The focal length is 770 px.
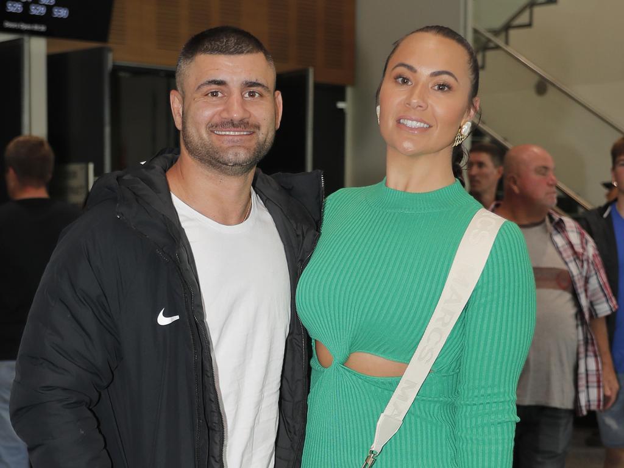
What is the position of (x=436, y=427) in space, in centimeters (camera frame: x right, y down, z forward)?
(28, 43, 172)

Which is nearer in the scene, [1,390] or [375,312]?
[375,312]

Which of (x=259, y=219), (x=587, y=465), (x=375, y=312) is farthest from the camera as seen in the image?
(x=587, y=465)

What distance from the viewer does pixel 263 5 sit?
22.4 ft

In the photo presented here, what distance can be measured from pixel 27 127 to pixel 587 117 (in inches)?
165

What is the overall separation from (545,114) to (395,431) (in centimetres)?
502

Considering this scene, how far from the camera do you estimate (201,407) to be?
168 centimetres

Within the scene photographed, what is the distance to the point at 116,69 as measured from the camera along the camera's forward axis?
6324mm

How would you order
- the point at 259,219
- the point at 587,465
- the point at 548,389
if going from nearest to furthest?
the point at 259,219 < the point at 548,389 < the point at 587,465

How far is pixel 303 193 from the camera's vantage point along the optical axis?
218cm

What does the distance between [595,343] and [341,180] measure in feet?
13.9

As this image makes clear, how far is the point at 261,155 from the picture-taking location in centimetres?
197

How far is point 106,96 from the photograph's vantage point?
16.6 feet

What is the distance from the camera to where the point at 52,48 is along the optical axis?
5.63 m

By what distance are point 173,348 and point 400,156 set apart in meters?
0.71

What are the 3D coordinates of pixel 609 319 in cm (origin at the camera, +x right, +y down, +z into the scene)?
(149, 43, 384)

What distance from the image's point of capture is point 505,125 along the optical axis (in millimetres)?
6160

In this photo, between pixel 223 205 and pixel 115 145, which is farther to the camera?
pixel 115 145

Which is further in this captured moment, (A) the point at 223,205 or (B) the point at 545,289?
(B) the point at 545,289

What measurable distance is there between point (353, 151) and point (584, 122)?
228 centimetres

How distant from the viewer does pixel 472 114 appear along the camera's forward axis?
1.91 meters

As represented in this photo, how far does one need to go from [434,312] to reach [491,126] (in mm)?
4820

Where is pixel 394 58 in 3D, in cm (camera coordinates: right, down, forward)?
(20, -43, 187)
